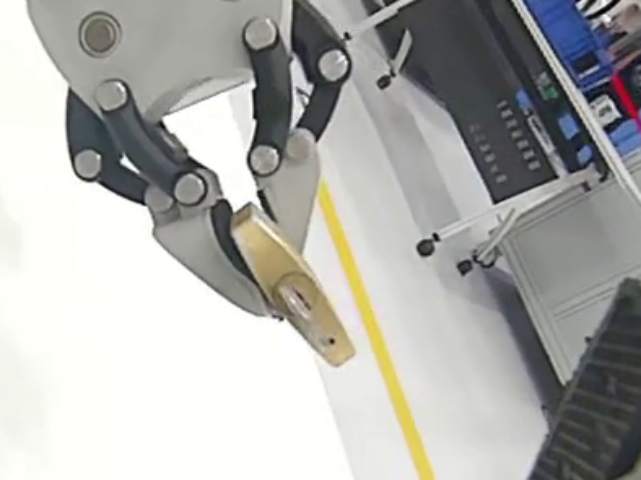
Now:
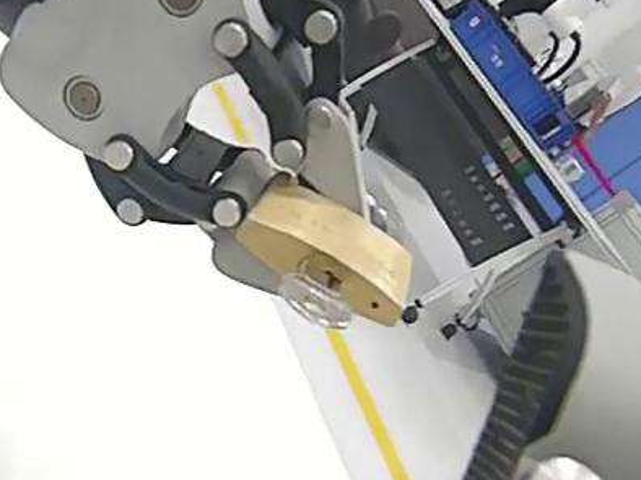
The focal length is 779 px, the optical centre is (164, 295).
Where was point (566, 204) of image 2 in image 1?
[597, 147]
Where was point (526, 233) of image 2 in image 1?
[552, 173]
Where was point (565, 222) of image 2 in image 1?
[593, 164]
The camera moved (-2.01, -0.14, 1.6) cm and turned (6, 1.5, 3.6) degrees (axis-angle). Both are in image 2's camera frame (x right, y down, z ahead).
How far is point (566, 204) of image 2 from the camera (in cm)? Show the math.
Same point in image 1: (597, 147)
Lens distortion: small
With the camera's turn undone = (597, 147) rotated by (-6, -1.5, -3.6) degrees = (557, 206)
Shift in x = 557 - 566 = -9 px, too small to triangulate
Depth by eye ≈ 271.9 cm
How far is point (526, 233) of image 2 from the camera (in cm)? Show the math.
Same point in image 1: (552, 173)
Lens distortion: small
With the camera's turn undone = (552, 173) rotated by (-6, -1.5, -3.6) degrees = (517, 234)
Shift in x = 517 - 526 = -9 px, too small to triangulate
Depth by eye ≈ 283.9 cm
